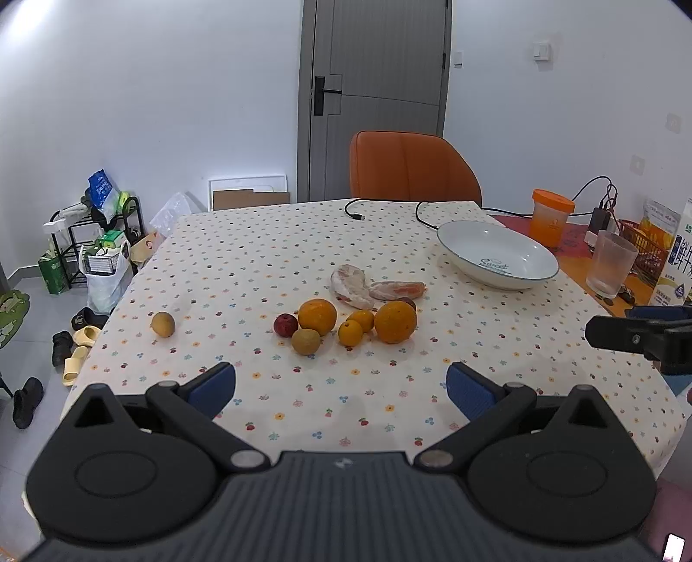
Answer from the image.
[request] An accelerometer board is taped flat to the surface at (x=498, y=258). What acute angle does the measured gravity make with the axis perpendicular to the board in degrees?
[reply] 4
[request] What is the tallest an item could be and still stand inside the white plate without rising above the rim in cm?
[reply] 3.4
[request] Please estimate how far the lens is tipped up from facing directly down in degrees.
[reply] 59
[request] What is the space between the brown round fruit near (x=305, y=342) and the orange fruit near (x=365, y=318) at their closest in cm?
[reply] 4.4
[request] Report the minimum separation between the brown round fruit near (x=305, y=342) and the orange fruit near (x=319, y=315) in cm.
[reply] 1.3
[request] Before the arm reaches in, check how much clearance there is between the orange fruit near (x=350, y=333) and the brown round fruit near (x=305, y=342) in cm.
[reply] 2.1
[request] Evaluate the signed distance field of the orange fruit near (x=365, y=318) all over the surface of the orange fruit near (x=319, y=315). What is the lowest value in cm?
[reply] 1.5
